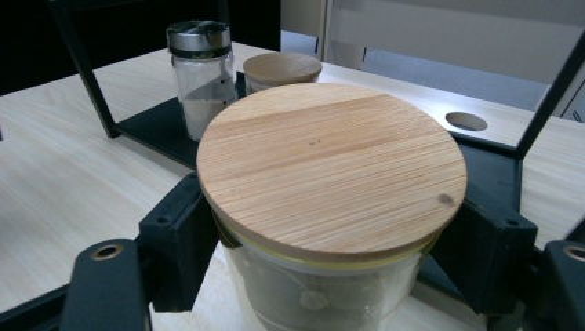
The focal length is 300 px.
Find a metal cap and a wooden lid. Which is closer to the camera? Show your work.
Metal cap: at (197, 37), depth ≈ 27.5 cm
Wooden lid: at (331, 167), depth ≈ 6.9 cm
Compare the depths: 6.9 < 27.5
Closer: wooden lid
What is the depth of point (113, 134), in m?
0.354
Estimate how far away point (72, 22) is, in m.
0.283
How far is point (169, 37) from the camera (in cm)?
28.1
